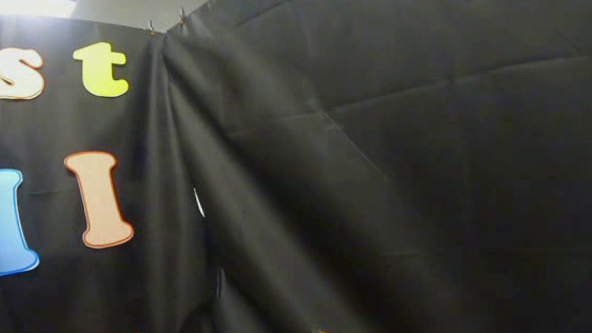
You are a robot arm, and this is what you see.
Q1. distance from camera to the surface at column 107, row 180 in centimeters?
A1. 83 centimetres.

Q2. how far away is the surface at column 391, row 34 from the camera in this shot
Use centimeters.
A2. 63 centimetres.

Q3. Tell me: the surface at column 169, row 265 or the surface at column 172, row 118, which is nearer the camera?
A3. The surface at column 169, row 265.

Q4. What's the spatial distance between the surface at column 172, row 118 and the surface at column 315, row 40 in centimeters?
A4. 59 centimetres.

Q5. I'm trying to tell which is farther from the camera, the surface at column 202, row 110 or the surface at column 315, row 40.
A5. The surface at column 202, row 110.

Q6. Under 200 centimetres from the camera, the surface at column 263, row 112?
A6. Yes.

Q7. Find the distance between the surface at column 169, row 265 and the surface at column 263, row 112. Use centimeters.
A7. 55 centimetres.

